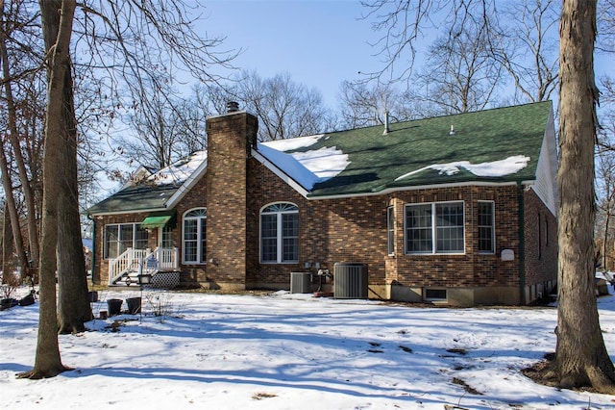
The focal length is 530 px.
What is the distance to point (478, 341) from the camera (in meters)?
9.19

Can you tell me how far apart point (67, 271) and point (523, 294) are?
1118 centimetres

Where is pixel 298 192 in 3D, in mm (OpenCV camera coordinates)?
(-306, -403, 17688)

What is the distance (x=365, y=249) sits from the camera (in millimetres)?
16312

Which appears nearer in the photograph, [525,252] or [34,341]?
[34,341]

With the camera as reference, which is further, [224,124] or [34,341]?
[224,124]

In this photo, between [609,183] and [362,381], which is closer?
[362,381]

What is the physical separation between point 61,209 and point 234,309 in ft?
15.2

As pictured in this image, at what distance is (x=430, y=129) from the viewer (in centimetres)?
1962

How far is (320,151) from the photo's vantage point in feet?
68.5

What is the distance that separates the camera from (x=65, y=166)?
9883 mm

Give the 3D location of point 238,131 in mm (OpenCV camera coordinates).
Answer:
(-2431, -2602, 18672)

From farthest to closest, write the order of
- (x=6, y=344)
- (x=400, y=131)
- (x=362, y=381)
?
(x=400, y=131), (x=6, y=344), (x=362, y=381)

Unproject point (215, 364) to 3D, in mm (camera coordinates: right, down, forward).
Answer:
(-1281, 2221, 7367)

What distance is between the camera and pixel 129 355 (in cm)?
791

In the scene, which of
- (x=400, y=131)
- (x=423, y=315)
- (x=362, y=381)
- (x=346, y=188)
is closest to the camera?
(x=362, y=381)

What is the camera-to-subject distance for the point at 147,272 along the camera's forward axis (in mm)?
19609

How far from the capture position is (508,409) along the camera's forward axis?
5.77m

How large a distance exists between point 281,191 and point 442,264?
620cm

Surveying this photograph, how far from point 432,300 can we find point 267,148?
814 cm

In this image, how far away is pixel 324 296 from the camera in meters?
15.9

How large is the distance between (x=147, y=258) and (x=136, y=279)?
36.8 inches

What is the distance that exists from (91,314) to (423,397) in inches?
276
